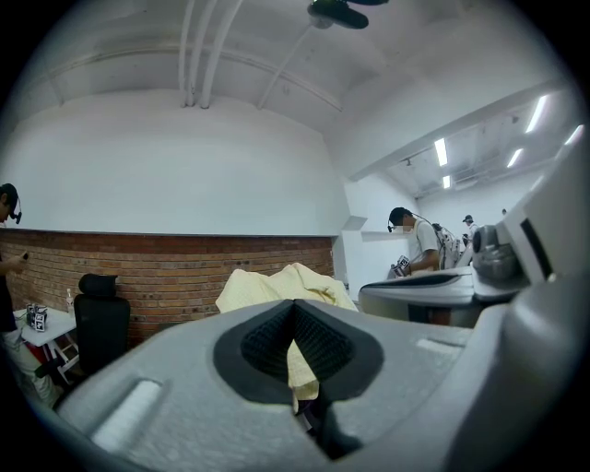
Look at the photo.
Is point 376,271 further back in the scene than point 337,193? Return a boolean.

True

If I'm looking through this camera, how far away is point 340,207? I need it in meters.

1.65 m.

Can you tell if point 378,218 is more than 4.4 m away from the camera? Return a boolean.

False

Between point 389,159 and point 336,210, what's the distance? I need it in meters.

0.89 m.

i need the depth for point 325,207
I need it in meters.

1.66 m.

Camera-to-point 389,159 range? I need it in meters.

1.29 m.

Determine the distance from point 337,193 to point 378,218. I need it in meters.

1.33 m.

